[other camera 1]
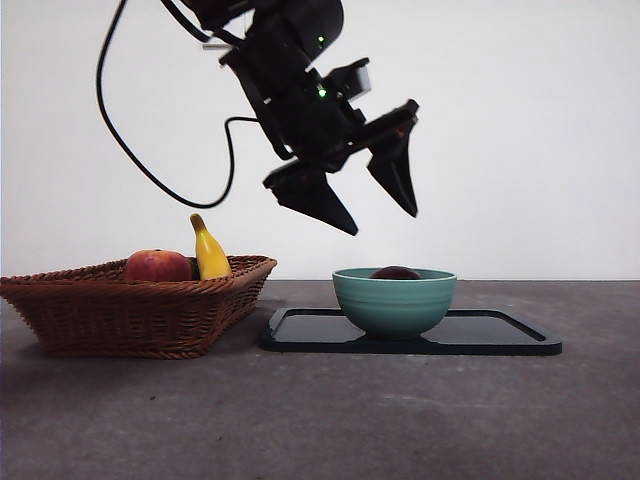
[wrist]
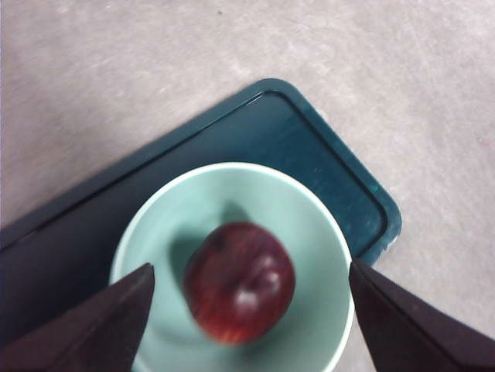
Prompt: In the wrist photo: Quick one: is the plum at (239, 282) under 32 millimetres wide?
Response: no

